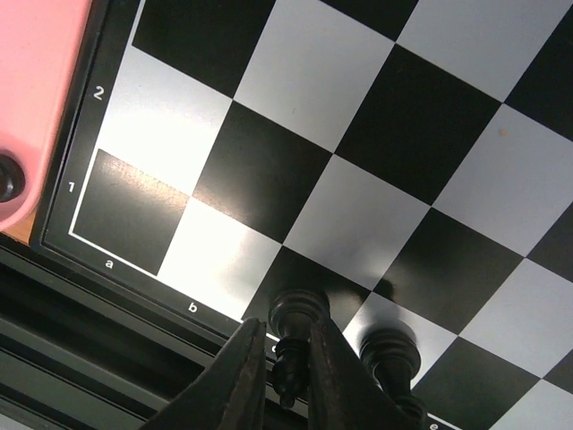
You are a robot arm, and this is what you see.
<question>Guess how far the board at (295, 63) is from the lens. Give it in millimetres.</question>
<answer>92</answer>
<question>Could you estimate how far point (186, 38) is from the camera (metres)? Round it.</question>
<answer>0.09</answer>
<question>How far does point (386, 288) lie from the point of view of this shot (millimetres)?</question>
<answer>108</answer>
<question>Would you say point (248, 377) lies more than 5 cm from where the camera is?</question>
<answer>yep</answer>
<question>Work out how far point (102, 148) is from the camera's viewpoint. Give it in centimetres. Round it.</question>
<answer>11</answer>
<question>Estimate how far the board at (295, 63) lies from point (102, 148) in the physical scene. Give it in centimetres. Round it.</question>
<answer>6</answer>
